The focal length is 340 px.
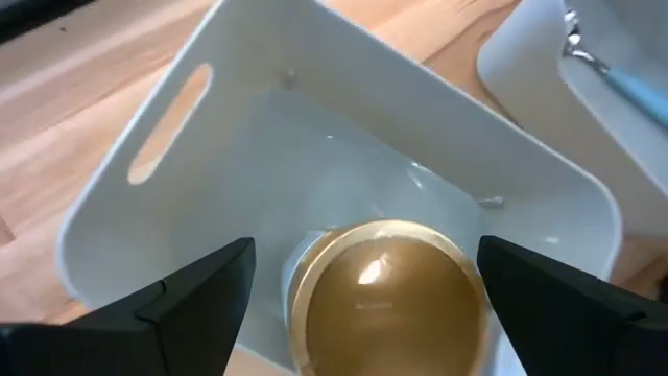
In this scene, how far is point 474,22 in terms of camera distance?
0.236 metres

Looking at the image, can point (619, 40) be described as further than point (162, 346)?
Yes

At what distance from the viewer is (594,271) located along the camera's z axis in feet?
0.482

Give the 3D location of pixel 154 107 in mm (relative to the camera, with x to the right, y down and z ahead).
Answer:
(-67, -31, 124)

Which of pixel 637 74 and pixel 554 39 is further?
pixel 637 74

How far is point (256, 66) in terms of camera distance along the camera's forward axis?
0.192 m

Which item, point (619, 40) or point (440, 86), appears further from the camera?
point (619, 40)

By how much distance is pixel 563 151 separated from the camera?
213 millimetres

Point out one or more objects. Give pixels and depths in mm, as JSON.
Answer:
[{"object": "jar", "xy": [389, 296], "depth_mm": 97}]

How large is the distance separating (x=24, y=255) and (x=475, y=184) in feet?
0.832

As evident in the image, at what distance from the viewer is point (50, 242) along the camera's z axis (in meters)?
0.180

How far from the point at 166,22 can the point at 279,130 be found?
0.093 meters

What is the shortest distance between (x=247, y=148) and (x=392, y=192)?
92 mm

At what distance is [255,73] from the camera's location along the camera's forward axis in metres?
0.196

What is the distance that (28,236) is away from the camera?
0.585 feet

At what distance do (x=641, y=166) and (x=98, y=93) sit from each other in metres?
0.298

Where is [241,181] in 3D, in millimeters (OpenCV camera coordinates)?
(-55, -6, 197)

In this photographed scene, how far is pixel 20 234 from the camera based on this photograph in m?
0.178
